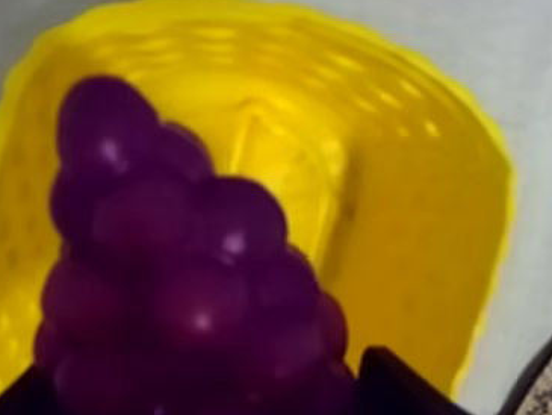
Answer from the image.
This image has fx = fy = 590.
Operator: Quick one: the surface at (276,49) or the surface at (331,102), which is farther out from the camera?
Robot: the surface at (331,102)
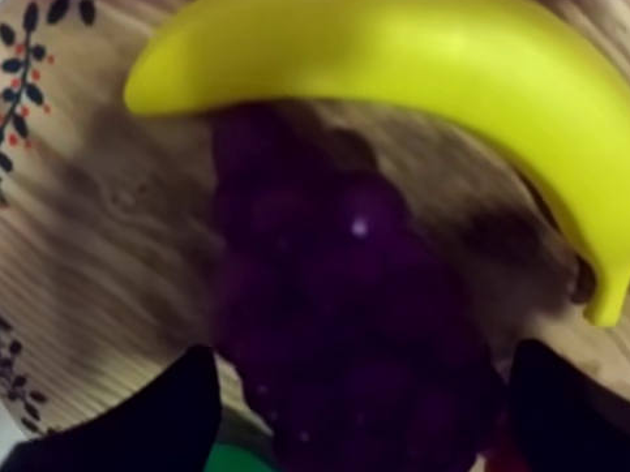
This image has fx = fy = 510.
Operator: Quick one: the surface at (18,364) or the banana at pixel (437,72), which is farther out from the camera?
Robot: the surface at (18,364)
